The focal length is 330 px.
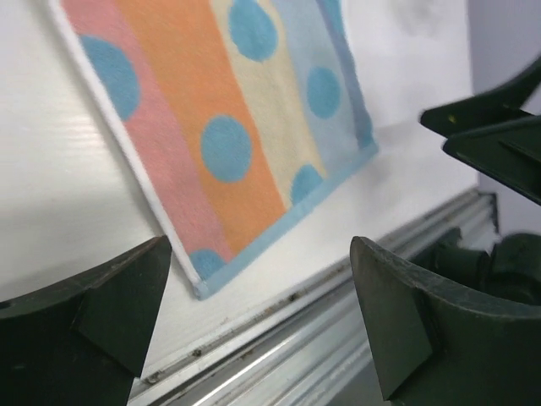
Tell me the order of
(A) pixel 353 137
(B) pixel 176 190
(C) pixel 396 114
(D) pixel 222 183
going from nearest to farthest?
(B) pixel 176 190, (D) pixel 222 183, (A) pixel 353 137, (C) pixel 396 114

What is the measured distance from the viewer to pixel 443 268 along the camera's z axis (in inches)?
17.39

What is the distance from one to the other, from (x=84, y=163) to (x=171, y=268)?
0.079 meters

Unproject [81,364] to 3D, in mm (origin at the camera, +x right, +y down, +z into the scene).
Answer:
(-47, 39, 80)

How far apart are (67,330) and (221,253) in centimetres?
15.6

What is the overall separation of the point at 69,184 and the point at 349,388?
31.8 cm

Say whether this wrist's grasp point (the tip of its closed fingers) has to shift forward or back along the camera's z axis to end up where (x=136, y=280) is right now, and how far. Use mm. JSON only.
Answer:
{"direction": "back", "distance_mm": 37}

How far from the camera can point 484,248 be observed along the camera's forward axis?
583 mm

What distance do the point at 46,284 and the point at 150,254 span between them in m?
0.081

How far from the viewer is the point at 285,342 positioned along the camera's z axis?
0.903 feet

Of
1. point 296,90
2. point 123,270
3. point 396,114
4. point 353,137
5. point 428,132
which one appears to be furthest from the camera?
point 428,132

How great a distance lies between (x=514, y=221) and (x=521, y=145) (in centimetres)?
53.2

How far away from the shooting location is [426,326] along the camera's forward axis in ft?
0.252

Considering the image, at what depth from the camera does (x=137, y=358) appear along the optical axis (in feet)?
0.372

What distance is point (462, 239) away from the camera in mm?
516

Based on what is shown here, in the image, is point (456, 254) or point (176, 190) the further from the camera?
point (456, 254)

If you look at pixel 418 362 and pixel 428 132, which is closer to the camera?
pixel 418 362

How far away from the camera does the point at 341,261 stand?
1.052ft

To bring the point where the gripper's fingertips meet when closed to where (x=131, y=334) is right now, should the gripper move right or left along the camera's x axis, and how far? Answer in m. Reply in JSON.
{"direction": "left", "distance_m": 0.041}

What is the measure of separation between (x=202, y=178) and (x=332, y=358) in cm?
22.0

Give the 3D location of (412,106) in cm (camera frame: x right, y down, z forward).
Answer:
(16.9, -12.2, 39.9)

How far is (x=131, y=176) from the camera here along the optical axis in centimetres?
19.0

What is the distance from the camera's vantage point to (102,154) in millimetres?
179

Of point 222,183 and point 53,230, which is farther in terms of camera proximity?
point 222,183

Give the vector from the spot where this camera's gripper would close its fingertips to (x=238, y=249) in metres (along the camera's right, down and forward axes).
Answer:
(-0.019, 0.014, 0.090)

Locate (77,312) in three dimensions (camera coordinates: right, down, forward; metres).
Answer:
(-0.047, 0.025, 0.079)

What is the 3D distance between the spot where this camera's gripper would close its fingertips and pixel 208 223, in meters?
0.083
